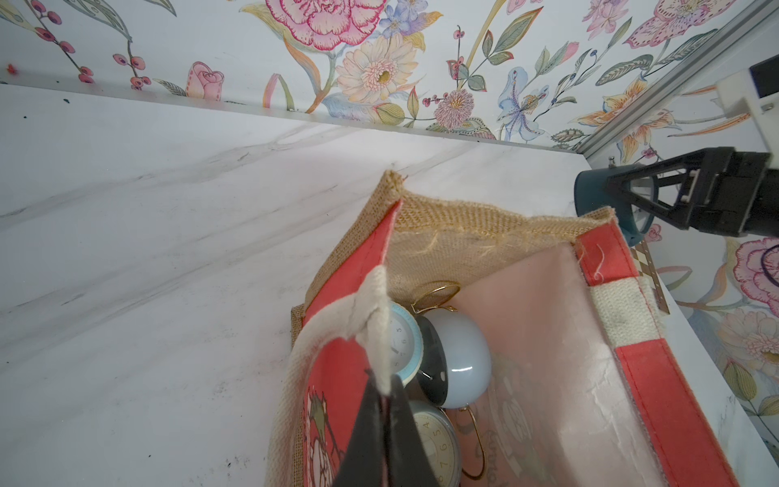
Estimate the straight-line distance from the gripper tips to the canvas bag at (588, 411). Answer in a sentence. I estimate 16.4cm.
